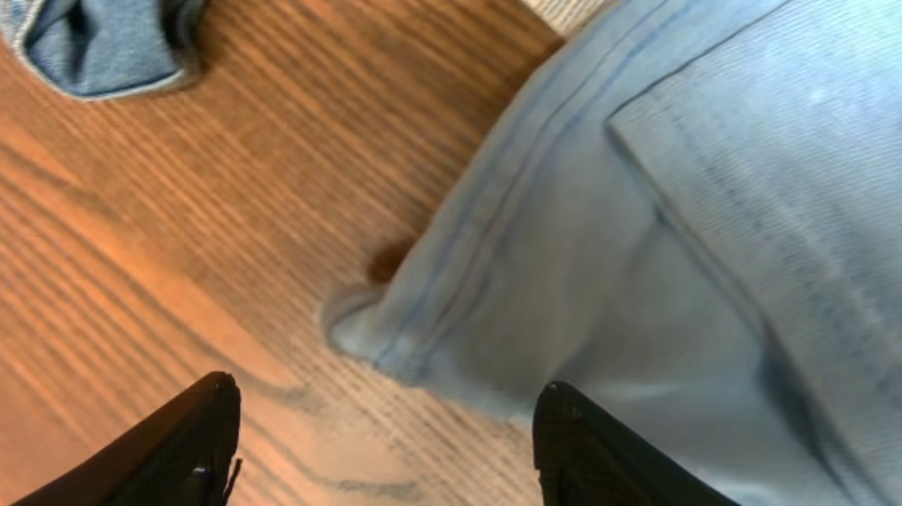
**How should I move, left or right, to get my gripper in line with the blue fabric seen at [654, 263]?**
right

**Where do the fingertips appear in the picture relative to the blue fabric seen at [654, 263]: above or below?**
below

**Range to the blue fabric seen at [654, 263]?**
around 108 mm

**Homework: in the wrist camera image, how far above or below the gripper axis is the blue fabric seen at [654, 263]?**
up 16 mm

